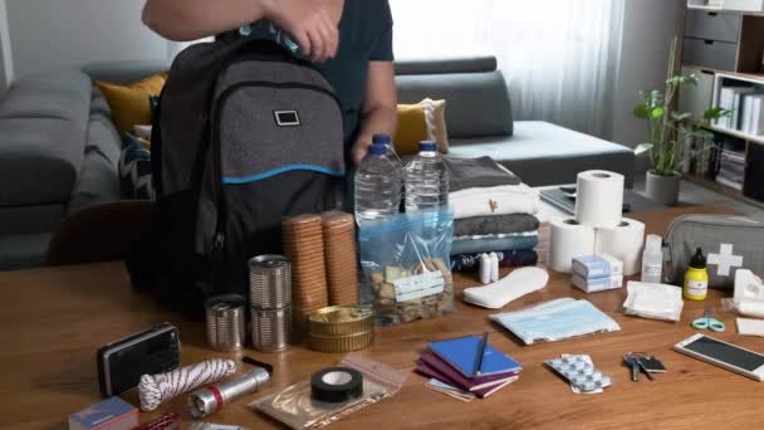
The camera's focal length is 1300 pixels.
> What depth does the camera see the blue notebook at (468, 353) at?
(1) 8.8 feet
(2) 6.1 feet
2
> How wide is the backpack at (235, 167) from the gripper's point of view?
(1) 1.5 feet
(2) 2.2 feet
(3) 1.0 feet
3
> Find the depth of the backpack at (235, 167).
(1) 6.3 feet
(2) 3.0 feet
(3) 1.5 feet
1
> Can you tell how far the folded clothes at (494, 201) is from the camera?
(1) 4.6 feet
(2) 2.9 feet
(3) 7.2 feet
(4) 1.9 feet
3
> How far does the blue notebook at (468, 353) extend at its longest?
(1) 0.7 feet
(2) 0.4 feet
2
